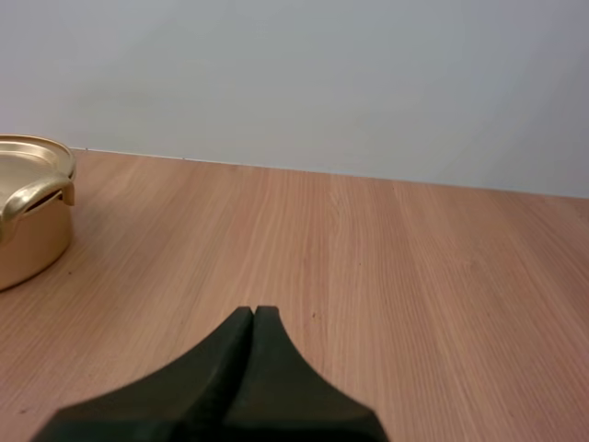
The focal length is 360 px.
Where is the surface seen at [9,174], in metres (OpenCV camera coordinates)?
(-0.231, -0.040, 0.284)

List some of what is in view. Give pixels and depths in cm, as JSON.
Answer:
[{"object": "pot", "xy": [20, 247], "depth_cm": 26.0}]

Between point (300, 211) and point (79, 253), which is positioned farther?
point (300, 211)

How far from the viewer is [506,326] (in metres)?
0.286

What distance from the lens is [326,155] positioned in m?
0.471

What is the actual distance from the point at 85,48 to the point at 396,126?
1.256 feet

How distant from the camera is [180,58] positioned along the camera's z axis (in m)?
0.414

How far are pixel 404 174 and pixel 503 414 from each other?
1.036 feet

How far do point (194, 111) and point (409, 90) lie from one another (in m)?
0.263

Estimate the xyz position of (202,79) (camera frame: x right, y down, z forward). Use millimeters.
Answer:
(-114, -174, 426)

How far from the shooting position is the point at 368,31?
1.259 feet

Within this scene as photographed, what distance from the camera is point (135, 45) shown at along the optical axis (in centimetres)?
40.9

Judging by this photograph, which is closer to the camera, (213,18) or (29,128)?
(213,18)

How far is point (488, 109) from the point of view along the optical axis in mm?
420

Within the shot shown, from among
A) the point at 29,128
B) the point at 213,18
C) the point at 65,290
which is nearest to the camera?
the point at 65,290

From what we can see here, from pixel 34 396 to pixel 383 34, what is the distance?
0.435 m

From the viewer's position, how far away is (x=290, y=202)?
42.0cm

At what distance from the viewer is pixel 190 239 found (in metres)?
0.348
